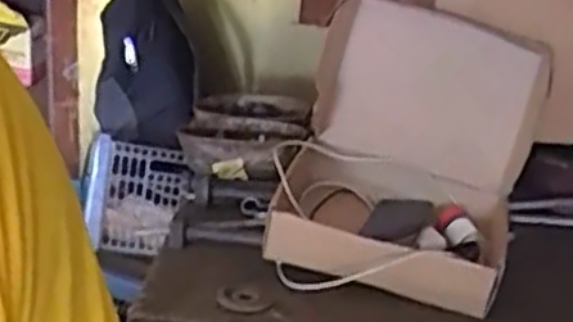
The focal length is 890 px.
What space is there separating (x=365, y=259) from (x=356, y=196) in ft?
0.697

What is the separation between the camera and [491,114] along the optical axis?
1.120 meters

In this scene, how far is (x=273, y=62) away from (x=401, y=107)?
712mm

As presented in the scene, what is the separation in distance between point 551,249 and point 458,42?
32.2cm

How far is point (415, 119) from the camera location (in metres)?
1.157

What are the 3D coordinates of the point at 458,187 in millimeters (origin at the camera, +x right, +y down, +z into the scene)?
(223, 35, 1146)

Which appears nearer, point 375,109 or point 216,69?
point 375,109

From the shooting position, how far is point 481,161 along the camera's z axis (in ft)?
3.741

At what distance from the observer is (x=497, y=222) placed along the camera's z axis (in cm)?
110.7

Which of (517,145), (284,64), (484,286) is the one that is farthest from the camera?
(284,64)

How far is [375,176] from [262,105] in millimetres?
393

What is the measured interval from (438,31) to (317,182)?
0.862ft

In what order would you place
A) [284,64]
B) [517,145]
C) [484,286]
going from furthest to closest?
[284,64] > [517,145] > [484,286]

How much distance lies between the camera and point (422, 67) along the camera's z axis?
1144 mm

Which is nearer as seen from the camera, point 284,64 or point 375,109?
point 375,109

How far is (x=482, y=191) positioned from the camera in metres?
1.138

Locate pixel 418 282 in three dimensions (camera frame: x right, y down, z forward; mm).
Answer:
(144, 134, 973)

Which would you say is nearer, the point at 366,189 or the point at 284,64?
the point at 366,189

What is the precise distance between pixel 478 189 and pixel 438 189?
0.051 meters

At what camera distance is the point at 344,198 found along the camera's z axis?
1.203 meters

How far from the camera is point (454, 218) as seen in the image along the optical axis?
3.742 ft

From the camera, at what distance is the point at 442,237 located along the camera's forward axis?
43.24 inches

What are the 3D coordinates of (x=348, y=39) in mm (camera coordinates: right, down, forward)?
(83, -163, 1178)
